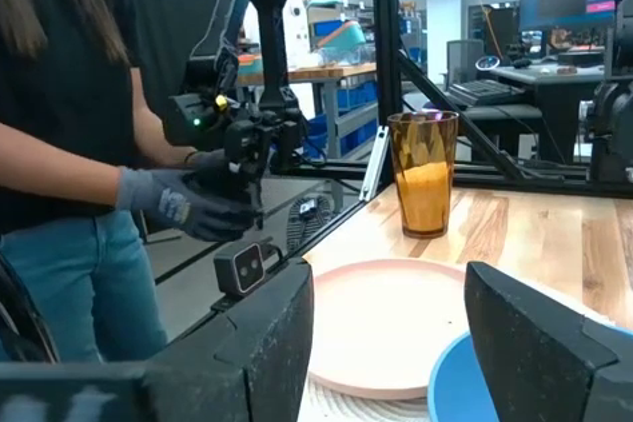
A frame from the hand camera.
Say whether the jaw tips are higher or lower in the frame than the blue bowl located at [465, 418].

Higher

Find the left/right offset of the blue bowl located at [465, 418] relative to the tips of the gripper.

Right 5.8 cm

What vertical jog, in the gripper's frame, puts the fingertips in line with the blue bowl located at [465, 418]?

Down 14.5 cm

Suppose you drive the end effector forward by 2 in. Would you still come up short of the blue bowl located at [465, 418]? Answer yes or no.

Yes

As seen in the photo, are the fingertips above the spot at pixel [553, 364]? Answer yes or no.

Yes

